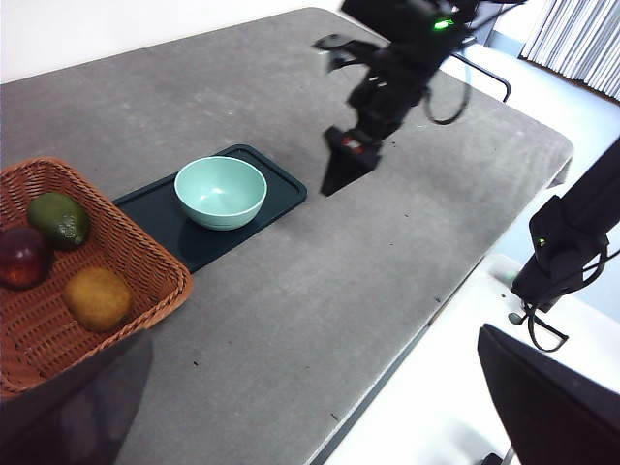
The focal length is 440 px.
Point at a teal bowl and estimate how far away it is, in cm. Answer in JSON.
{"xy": [220, 191], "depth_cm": 64.5}
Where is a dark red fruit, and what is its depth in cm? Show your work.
Location: (22, 258)
Edges: (26, 226), (26, 289)
Size in the image = 289 - 226 = 63 px
Actual size ~ 6.8 cm
Distance = focal length * actual size / size in the image = 440 * 6.8 / 63 = 47.5 cm
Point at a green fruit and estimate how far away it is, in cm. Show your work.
Location: (57, 218)
Edges: (39, 196), (82, 243)
Size in the image = sqrt((82 - 39)**2 + (243 - 196)**2) = 64 px
Actual size ~ 7.4 cm
Distance = focal length * actual size / size in the image = 440 * 7.4 / 64 = 50.9 cm
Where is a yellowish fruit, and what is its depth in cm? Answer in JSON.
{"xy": [97, 298], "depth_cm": 45.0}
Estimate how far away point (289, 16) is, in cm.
115.1
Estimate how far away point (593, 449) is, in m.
0.077
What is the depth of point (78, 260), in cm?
53.1
